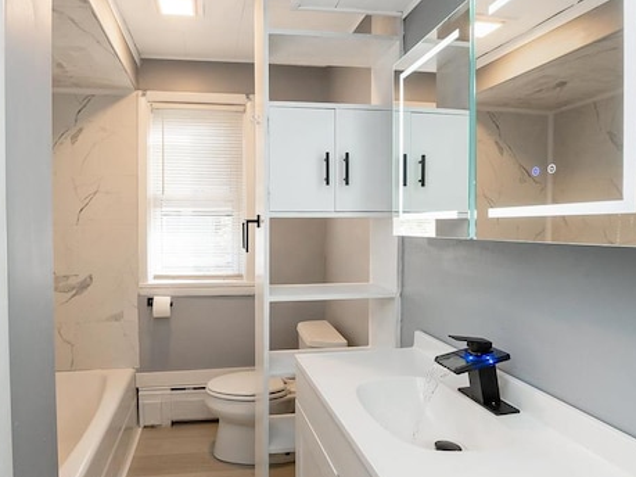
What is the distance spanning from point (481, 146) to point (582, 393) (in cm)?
63

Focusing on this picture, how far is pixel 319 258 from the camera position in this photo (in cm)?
335

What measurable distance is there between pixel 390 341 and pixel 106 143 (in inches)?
89.5

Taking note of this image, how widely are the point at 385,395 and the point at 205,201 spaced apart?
2.14m

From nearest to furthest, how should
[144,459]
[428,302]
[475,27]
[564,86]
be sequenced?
1. [564,86]
2. [475,27]
3. [428,302]
4. [144,459]

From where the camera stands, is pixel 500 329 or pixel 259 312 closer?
pixel 500 329

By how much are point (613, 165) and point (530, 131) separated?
235 mm

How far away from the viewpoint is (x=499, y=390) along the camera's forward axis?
1.31 metres

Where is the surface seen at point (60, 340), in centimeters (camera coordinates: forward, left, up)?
(283, 179, -71)

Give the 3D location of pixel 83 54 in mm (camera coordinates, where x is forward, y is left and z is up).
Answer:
(2207, 1300, 1019)

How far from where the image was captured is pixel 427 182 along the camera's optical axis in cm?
149

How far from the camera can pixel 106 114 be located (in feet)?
9.26

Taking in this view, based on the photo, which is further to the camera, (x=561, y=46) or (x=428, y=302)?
(x=428, y=302)

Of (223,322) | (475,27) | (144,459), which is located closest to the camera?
(475,27)

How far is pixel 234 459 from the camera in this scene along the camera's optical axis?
2566 mm

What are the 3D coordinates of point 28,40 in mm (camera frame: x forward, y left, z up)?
(1050, 779, 531)

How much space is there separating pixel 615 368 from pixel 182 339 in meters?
2.66

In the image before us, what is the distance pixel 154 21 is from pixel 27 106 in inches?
63.1

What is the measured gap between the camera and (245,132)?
3147mm

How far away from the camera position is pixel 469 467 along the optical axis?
37.4 inches

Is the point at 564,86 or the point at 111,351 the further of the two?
the point at 111,351

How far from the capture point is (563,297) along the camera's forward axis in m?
1.13

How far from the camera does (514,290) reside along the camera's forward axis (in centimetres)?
130
